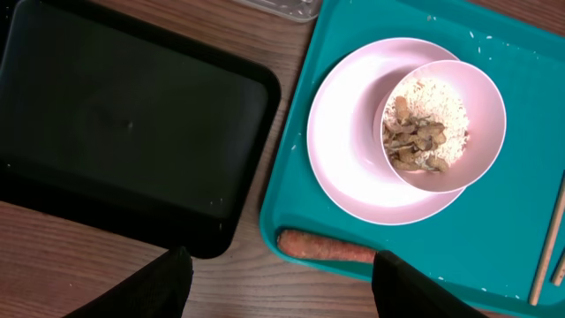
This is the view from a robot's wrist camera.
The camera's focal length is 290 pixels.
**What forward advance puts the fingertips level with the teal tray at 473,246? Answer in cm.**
18 cm.

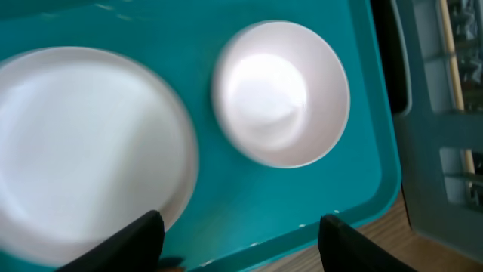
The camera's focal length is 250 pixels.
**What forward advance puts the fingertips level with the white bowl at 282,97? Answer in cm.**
17 cm.

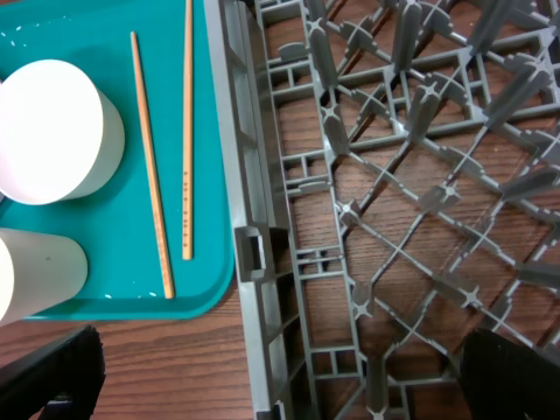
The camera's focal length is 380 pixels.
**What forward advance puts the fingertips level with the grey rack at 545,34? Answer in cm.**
21 cm.

